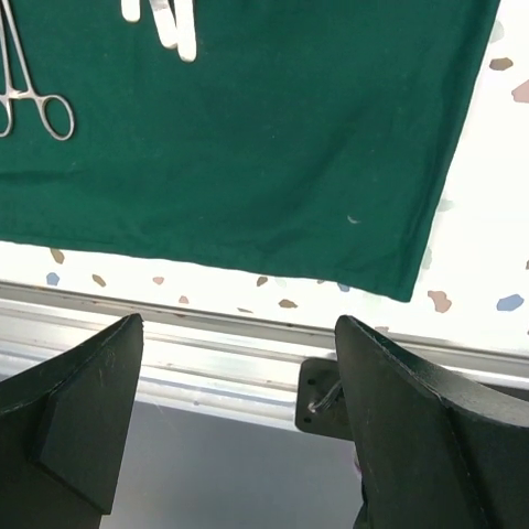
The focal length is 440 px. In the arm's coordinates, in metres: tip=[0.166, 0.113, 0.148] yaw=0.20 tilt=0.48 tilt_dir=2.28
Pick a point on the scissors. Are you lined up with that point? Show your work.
Scissors: pixel (11, 94)
Where the gripper would land: (294, 204)
Error right in the picture ~ -0.187 m
Error up in the picture ~ 0.061 m
Picture right, in the arm's axes = (cos(yaw), sin(yaw)) = (cos(0.20), sin(0.20)) = (0.980, 0.199)
Picture up, in the arm's axes = (-sin(yaw), cos(yaw)) = (-0.199, 0.980)
Move = error right * picture right + error up * picture up = -0.187 * (0.980, 0.199) + 0.061 * (-0.199, 0.980) = (-0.195, 0.023) m
New position = tip + move = (0.166, 0.113) + (-0.195, 0.023) = (-0.029, 0.136) m
Length of the move = sqrt((-0.195)**2 + 0.023**2) = 0.196 m
Lined up (within 0.02 m)? 0.196 >= 0.02, so no
